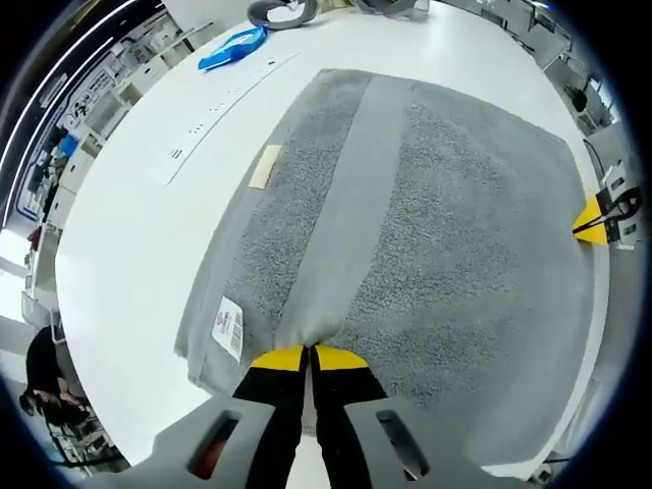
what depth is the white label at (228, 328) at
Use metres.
0.131 metres
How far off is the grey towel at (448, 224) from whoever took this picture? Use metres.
0.124 metres
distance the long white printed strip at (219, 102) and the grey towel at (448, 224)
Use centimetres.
30.8 centimetres
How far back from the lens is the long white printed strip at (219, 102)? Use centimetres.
22.7 centimetres
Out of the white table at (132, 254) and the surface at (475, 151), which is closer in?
The surface at (475, 151)
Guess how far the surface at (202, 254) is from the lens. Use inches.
6.2 inches
